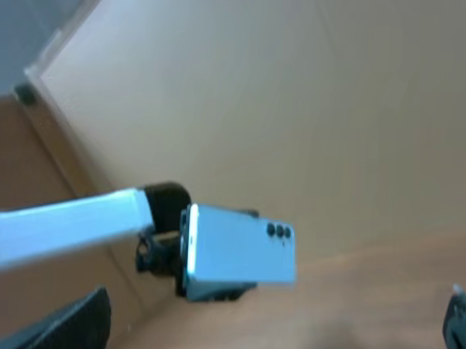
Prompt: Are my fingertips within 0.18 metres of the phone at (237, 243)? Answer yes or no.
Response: No.

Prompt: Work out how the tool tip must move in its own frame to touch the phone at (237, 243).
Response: 0.042 metres left, then 0.127 metres down, then 0.216 metres forward.

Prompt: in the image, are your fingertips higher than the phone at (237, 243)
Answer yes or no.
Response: No.

